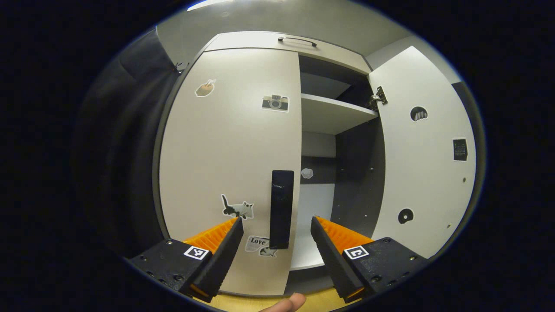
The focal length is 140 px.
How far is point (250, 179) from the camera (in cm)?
20.3
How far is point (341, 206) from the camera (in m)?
0.46
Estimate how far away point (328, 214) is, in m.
0.53
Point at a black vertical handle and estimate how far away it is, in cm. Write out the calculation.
Location: (282, 176)
Opposite edges: (270, 209), (292, 210)
Size in pixels = √((292 - 270)² + (210 - 209)²) = 22 px
True size ≈ 2.9 cm
Distance = focal length × true size / size in pixels = 140 × 2.9 / 22 = 18.5 cm
